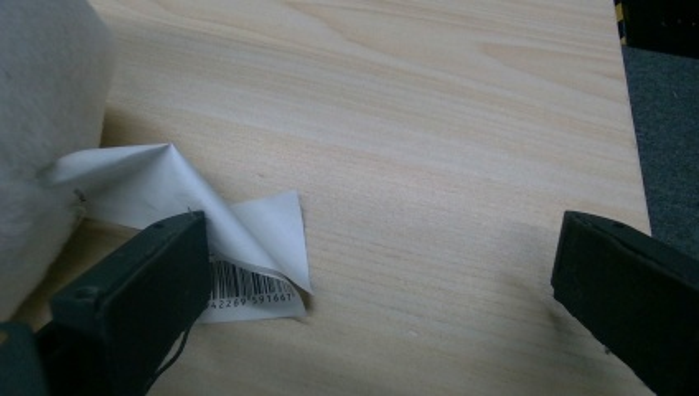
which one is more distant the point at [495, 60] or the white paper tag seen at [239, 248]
The point at [495, 60].
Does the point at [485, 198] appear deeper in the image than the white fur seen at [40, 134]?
Yes.
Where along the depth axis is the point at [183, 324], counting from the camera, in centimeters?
Roughly 7.4 cm.
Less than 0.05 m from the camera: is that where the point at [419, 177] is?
No.
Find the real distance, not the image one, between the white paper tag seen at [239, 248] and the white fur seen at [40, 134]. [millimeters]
Roughly 48 mm.
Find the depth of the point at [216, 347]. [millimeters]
Roughly 94 mm.
